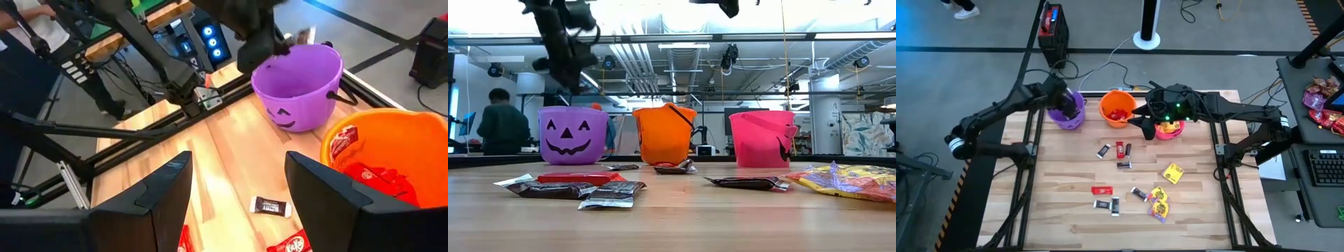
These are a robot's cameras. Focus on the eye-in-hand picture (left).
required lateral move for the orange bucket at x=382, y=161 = Right
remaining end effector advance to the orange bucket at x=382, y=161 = 0.244 metres
